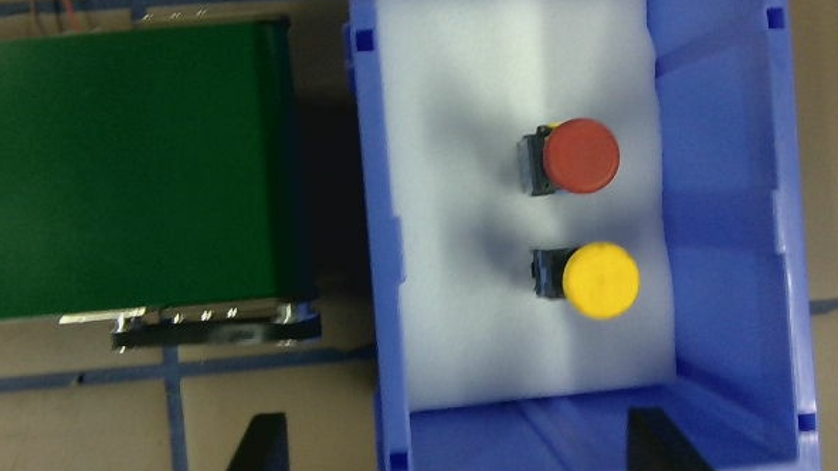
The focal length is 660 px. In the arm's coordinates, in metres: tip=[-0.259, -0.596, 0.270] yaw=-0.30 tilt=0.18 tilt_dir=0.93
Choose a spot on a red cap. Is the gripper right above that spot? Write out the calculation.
Red cap: pixel (580, 158)
Where the gripper would land: (405, 321)
Offset right in the image ≈ 0.084 m
Offset up in the image ≈ 0.087 m
Image right, in the arm's axes = (cos(yaw), sin(yaw)) = (cos(-0.30), sin(-0.30)) = (0.955, -0.296)
Image up, in the arm's axes = (-sin(yaw), cos(yaw)) = (0.296, 0.955)
Move = offset right × image right + offset up × image up = 0.084 × (0.955, -0.296) + 0.087 × (0.296, 0.955) = (0.106, 0.058) m
Goal = tip + move = (-0.259, -0.596) + (0.106, 0.058) = (-0.153, -0.538) m
Length of the move = √(0.106² + 0.058²) = 0.121 m
Lined up (within 0.02 m)? 0.121 ≥ 0.02, so no
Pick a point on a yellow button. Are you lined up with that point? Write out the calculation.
Yellow button: pixel (603, 280)
Where the gripper would land: (405, 321)
Offset right in the image ≈ 0.094 m
Offset up in the image ≈ 0.027 m
Image right, in the arm's axes = (cos(yaw), sin(yaw)) = (cos(-0.30), sin(-0.30)) = (0.955, -0.296)
Image up, in the arm's axes = (-sin(yaw), cos(yaw)) = (0.296, 0.955)
Move = offset right × image right + offset up × image up = 0.094 × (0.955, -0.296) + 0.027 × (0.296, 0.955) = (0.098, -0.002) m
Goal = tip + move = (-0.259, -0.596) + (0.098, -0.002) = (-0.161, -0.598) m
Length of the move = √(0.098² + (-0.002)²) = 0.098 m
Lined up (within 0.02 m)? 0.098 ≥ 0.02, so no
